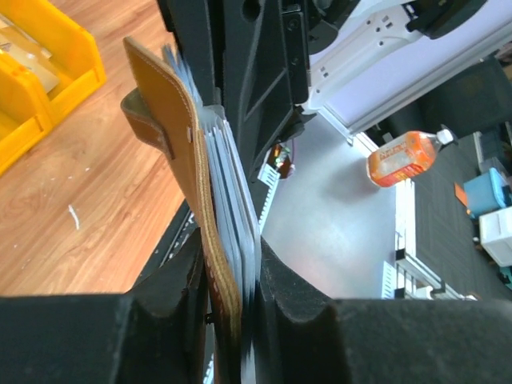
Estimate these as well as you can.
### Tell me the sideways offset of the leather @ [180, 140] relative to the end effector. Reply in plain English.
The arm's lateral step to align the jaws with the leather @ [180, 140] is 0.020 m to the left.

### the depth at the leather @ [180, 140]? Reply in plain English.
The leather @ [180, 140] lies at roughly 0.130 m from the camera.

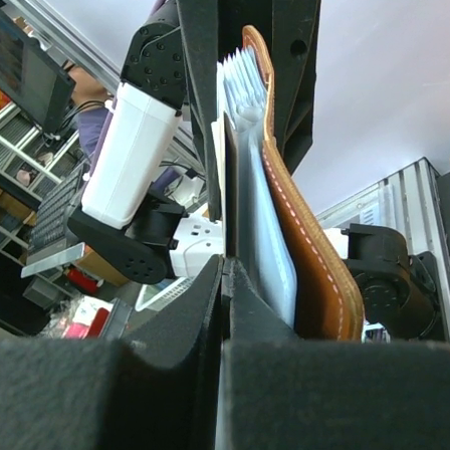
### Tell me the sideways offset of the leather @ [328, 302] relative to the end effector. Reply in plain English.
The arm's lateral step to align the jaws with the leather @ [328, 302] is 0.026 m to the right.

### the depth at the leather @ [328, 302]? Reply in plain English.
The leather @ [328, 302] lies at roughly 0.104 m from the camera.

